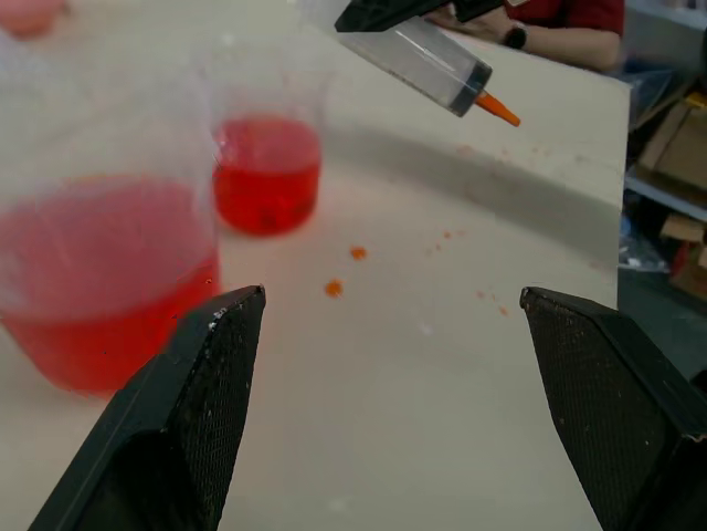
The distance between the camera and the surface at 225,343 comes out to 3.0 inches.
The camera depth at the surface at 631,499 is 2.6 inches.
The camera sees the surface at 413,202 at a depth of 11.9 inches.
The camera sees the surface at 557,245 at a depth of 11.5 inches.
